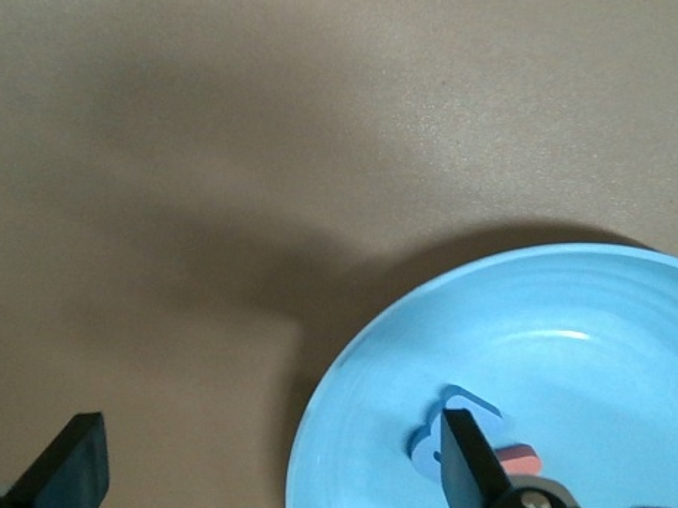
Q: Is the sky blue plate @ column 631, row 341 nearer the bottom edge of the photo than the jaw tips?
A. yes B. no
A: B. no
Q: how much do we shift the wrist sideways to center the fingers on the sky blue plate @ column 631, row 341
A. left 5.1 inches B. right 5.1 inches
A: B. right 5.1 inches
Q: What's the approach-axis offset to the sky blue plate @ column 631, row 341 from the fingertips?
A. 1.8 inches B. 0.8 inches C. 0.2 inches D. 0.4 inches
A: A. 1.8 inches
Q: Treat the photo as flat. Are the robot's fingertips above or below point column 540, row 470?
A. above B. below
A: A. above
